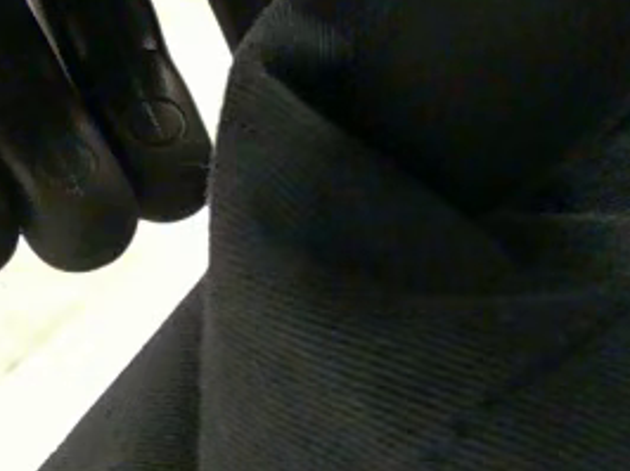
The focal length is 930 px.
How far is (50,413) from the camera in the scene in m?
0.617

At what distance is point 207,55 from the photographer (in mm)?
803

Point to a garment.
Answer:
(467,415)

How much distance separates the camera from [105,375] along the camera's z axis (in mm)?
636

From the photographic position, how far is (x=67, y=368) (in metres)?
0.658
